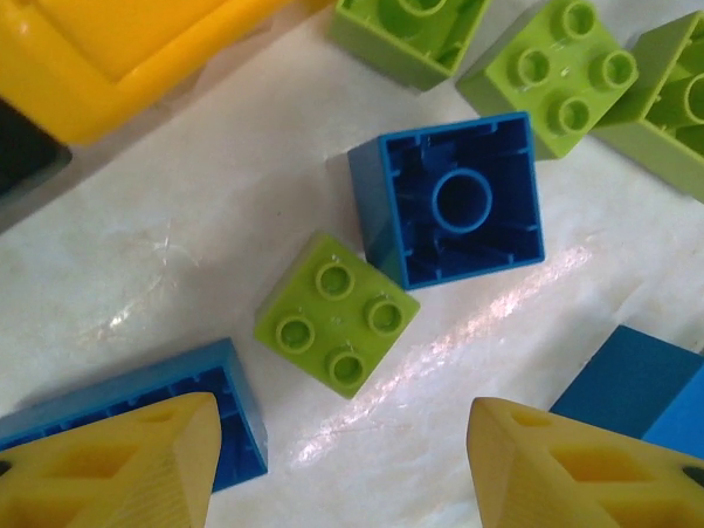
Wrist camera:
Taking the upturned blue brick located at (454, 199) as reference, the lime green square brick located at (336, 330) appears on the left side in the photo.
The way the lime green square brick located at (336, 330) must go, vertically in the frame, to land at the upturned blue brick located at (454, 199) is up.
